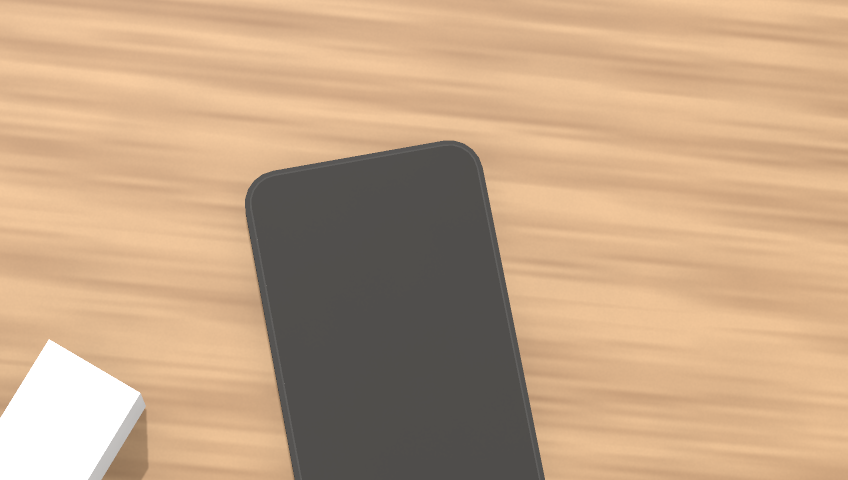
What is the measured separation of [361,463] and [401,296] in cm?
5.2

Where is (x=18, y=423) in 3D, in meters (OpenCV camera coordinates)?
(-0.116, 0.052, 0.742)

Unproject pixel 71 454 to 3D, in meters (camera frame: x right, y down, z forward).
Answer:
(-0.100, 0.061, 0.741)

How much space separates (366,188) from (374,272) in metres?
0.03

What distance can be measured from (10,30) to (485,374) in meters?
0.18

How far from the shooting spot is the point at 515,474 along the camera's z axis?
2.545ft

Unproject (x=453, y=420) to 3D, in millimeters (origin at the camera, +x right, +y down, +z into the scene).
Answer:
(9, 54, 777)

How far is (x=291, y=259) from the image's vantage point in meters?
0.78

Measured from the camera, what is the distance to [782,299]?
798 millimetres

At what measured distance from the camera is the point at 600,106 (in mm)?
806

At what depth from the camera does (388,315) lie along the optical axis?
782mm

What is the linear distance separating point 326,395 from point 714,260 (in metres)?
0.13

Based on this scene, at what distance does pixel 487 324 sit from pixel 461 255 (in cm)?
2.2

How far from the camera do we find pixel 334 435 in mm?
775

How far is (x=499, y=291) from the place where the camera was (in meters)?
0.79

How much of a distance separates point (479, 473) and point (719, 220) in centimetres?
10.9

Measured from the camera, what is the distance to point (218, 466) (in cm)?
77.9

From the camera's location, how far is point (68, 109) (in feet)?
2.61
